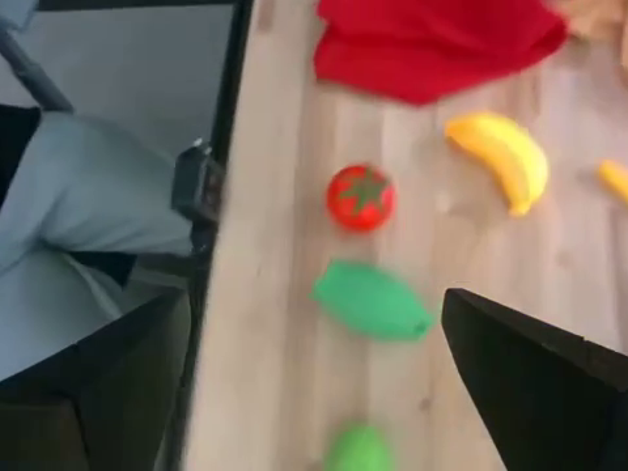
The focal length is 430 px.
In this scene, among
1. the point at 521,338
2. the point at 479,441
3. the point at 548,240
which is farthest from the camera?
the point at 548,240

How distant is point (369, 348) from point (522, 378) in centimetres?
26.8

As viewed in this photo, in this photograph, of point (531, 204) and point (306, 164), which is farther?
point (306, 164)

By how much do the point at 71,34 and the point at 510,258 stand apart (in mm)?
1744

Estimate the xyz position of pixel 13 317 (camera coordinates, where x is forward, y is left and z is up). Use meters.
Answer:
(0.526, 0.390, -0.106)

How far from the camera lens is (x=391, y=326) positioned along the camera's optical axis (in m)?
0.307

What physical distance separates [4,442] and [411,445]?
12.81 inches

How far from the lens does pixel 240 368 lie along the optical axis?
34.4 centimetres

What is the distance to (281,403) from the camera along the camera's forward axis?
0.334 metres

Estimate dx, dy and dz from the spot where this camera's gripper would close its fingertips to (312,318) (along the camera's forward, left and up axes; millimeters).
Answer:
(242, 6, -50)

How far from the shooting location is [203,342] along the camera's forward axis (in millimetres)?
353

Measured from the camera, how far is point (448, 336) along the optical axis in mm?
109

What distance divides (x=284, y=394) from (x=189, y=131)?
1154 millimetres

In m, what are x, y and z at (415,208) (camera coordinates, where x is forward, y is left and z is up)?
(0.372, -0.086, 0.023)

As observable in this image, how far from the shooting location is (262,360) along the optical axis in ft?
1.130

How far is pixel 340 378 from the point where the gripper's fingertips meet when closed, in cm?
24.6

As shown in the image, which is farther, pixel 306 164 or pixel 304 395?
pixel 306 164

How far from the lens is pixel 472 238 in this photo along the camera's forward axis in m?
0.359

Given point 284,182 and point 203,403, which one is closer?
point 203,403

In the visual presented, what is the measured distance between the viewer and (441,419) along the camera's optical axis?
1.060ft

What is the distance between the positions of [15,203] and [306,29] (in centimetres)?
45.9

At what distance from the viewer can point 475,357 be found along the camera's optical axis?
0.313 feet

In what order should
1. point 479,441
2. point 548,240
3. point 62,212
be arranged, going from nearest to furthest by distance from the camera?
point 479,441 < point 548,240 < point 62,212

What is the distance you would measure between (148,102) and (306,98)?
1149 mm

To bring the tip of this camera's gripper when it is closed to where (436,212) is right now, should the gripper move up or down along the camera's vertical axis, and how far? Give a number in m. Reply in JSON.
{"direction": "up", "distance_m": 0.038}

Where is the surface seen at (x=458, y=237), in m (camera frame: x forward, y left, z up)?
(0.361, -0.119, -0.001)

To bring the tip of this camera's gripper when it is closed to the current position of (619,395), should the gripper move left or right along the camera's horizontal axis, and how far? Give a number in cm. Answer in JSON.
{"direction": "right", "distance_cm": 3.9}
